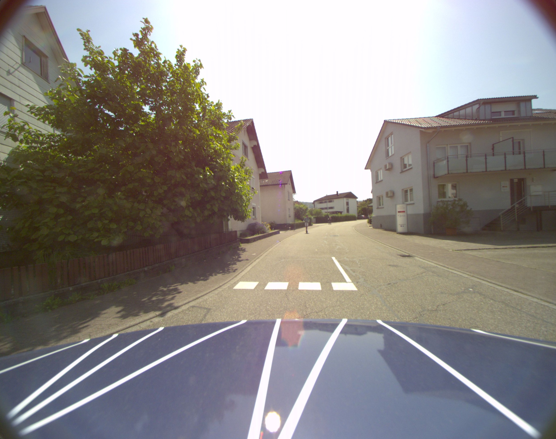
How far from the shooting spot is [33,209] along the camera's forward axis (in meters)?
5.22

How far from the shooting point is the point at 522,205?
13661 mm

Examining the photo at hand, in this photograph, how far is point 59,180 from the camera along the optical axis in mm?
5279

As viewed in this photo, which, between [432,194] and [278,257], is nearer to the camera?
[278,257]

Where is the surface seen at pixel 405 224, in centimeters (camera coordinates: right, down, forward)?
(967, 19, 1497)

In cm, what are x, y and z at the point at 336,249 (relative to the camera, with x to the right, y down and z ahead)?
(305, 149, 1037)

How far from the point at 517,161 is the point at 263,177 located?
19.2 meters

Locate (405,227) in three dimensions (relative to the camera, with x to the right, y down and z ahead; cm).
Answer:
(968, 46, 1498)

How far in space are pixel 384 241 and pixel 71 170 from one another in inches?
579

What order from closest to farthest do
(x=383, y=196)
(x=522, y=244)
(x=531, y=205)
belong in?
(x=522, y=244) → (x=531, y=205) → (x=383, y=196)

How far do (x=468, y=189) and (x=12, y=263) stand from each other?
23.1m

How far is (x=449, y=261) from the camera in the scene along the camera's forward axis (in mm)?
6911

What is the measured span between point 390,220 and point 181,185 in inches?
722

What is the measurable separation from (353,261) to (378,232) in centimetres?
1254

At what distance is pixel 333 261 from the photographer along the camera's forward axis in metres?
7.64

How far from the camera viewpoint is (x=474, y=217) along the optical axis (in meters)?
13.8

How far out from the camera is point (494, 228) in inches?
539

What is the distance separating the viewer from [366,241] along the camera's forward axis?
13.5m

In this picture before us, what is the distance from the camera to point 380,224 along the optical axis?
20.5 metres

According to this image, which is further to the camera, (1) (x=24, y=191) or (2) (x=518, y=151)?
(2) (x=518, y=151)

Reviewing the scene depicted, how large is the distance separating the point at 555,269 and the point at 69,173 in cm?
1395

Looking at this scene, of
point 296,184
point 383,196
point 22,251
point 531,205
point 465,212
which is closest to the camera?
point 22,251

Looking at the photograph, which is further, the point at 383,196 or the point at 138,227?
the point at 383,196
